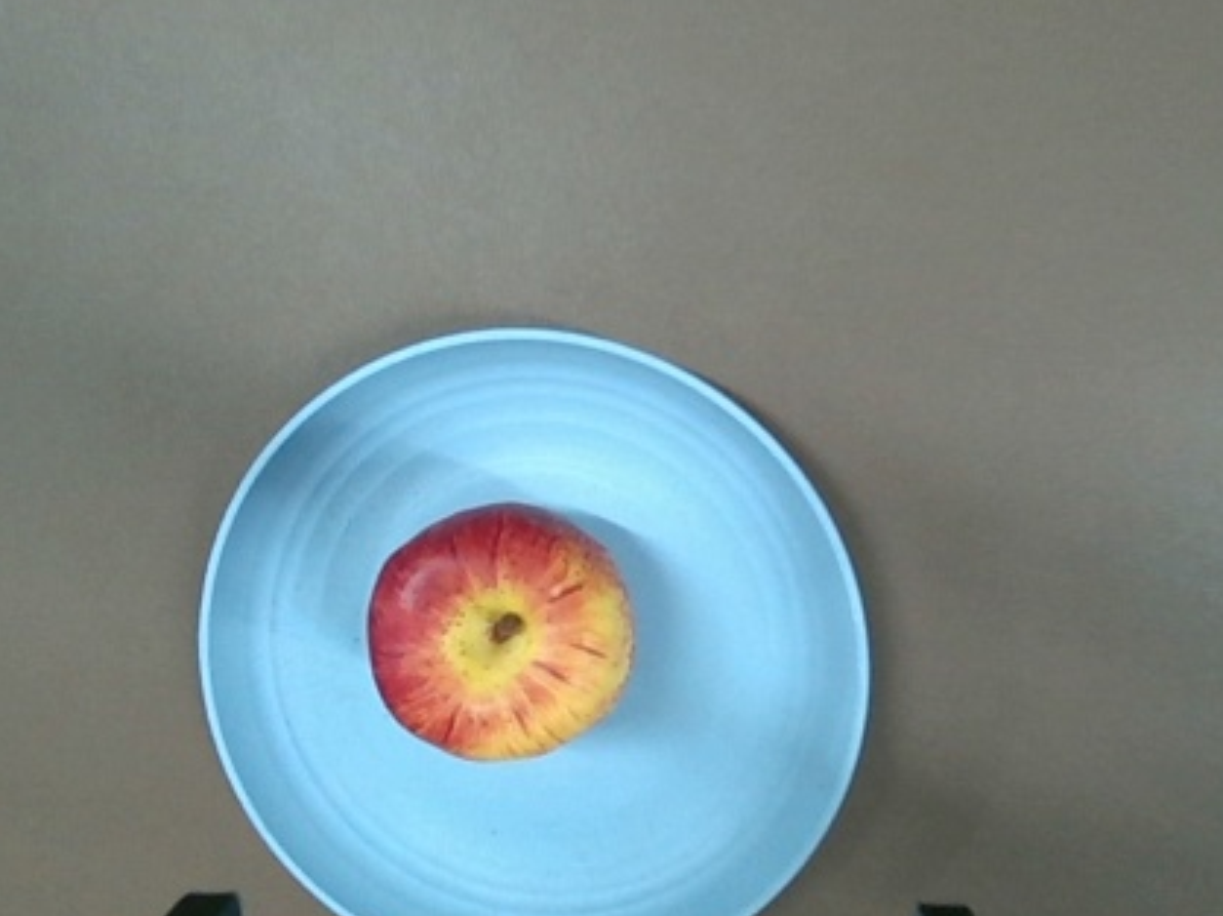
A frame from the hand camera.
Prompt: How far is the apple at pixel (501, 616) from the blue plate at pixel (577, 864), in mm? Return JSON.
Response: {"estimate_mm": 107}

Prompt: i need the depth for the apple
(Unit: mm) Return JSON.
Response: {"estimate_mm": 291}

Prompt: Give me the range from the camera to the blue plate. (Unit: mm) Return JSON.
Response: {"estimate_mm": 357}

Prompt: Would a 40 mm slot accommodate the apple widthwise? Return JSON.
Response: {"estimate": false}

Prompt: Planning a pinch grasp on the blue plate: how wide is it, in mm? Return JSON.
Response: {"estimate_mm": 198}

